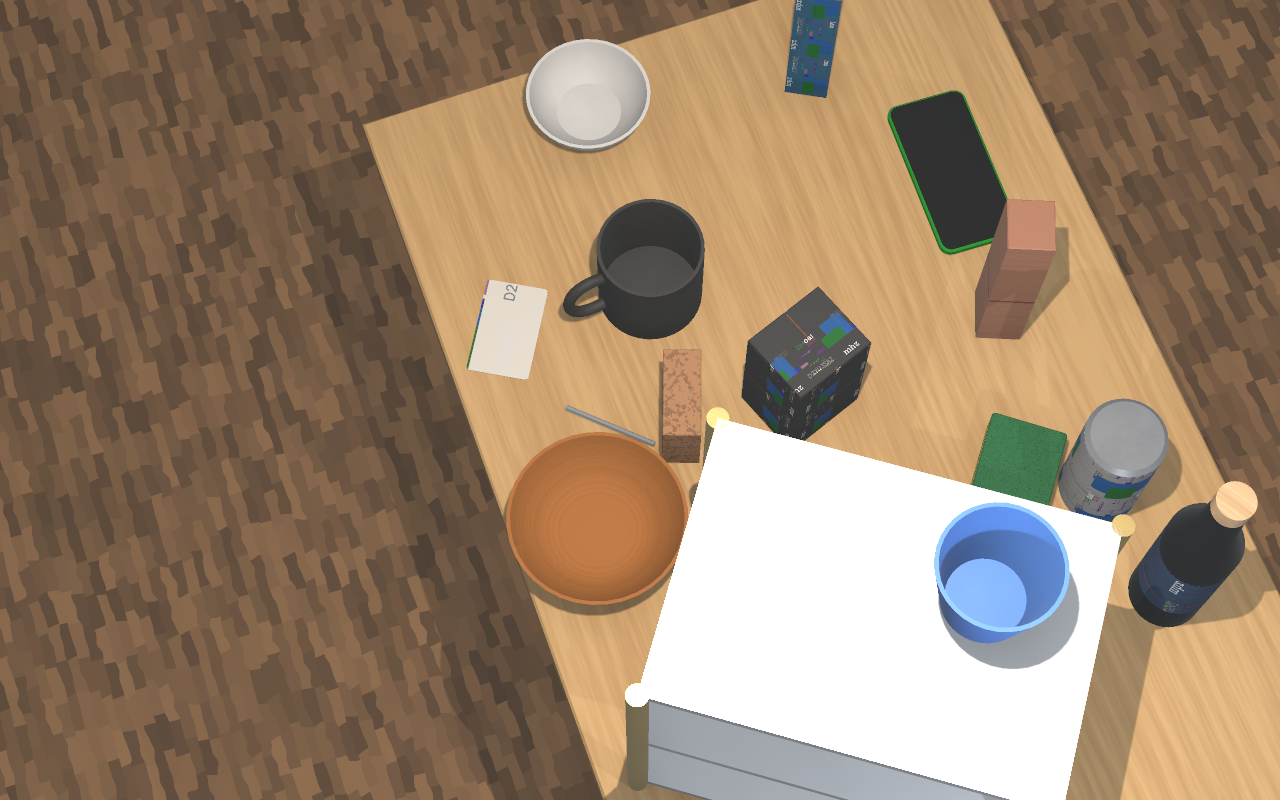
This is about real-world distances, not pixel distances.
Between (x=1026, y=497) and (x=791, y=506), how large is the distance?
34.3 cm

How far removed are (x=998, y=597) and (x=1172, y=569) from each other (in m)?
0.241

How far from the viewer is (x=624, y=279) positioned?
1.875m

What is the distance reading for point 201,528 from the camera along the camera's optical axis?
259.8 centimetres

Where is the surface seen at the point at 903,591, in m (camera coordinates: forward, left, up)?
(1.482, -0.180, -0.131)

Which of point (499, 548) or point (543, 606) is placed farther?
point (499, 548)

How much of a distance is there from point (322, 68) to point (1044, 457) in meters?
1.370

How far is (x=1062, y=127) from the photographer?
9.174 feet

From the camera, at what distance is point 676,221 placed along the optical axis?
182.7 centimetres

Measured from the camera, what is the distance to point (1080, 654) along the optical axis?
146.6cm

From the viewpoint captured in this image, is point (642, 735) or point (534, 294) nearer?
point (642, 735)

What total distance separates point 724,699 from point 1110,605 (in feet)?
1.501

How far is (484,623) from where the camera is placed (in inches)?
100.58

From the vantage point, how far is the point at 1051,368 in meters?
1.848

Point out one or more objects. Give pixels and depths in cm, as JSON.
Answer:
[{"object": "card", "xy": [507, 329], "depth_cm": 186.1}]

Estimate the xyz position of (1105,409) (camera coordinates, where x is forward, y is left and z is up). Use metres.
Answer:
(1.704, -0.366, -0.007)

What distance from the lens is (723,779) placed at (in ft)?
5.614

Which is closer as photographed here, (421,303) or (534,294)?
(534,294)
